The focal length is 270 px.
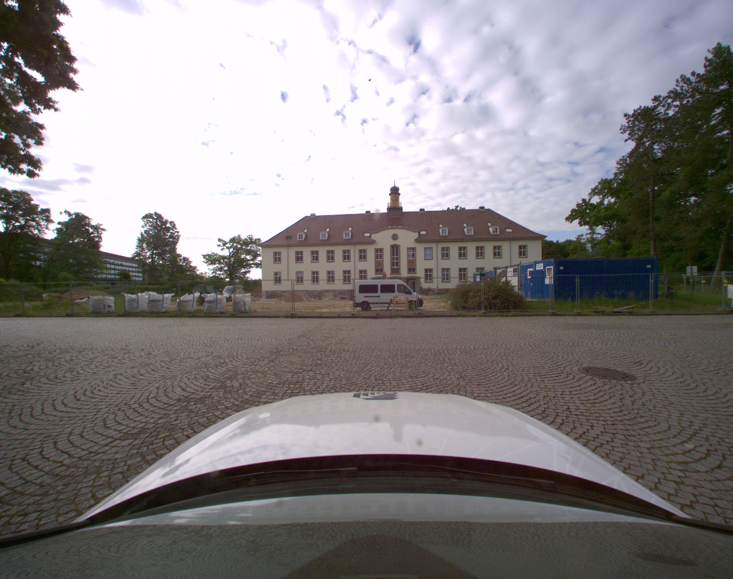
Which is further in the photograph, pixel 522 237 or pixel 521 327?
pixel 522 237

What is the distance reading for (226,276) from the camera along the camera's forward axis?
77779 millimetres

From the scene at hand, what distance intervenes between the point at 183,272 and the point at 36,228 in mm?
39055

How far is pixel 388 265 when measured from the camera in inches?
1938

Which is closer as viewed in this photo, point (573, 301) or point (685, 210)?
point (573, 301)

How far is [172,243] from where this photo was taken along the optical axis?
75.1 m

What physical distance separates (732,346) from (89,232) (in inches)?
4085

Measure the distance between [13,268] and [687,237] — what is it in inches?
4719

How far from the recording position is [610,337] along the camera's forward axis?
25.8 ft

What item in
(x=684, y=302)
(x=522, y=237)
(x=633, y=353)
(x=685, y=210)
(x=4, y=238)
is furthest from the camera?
(x=4, y=238)

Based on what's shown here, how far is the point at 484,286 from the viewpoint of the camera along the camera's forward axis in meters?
16.4

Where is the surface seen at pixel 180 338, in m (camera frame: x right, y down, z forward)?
(-6.20, 1.62, 8.89)

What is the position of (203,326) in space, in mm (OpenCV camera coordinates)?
(-6987, 1604, 11379)

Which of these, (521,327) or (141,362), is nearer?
(141,362)

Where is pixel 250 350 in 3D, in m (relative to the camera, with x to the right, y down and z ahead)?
(-3.01, 1.55, 6.83)

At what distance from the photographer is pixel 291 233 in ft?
176

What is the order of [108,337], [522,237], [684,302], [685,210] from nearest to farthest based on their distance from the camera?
[108,337]
[684,302]
[685,210]
[522,237]

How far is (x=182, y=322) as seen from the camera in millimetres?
13172

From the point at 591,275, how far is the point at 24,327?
97.1ft

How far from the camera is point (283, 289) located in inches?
2013

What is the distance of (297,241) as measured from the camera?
51.5 metres

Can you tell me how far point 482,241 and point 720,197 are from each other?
2599 centimetres

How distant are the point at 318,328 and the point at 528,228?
49915 mm
